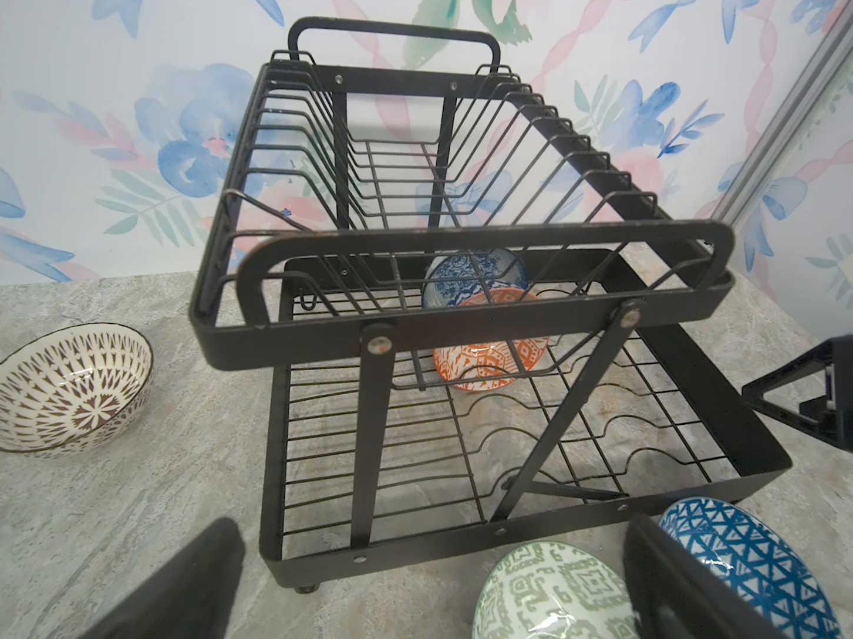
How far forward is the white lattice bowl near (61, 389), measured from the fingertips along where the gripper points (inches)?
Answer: 8.8
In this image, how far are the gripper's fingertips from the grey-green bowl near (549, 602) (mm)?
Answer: 251
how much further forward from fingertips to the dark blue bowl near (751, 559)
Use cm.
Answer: 12.7
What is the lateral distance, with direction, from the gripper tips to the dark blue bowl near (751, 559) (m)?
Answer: 0.248 to the right
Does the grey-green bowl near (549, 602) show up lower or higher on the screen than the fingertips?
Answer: lower
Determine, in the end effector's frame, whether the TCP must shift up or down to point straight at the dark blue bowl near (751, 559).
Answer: down
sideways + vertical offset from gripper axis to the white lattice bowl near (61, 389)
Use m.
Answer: 0.321 to the left, then 0.122 down
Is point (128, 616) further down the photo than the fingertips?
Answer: yes
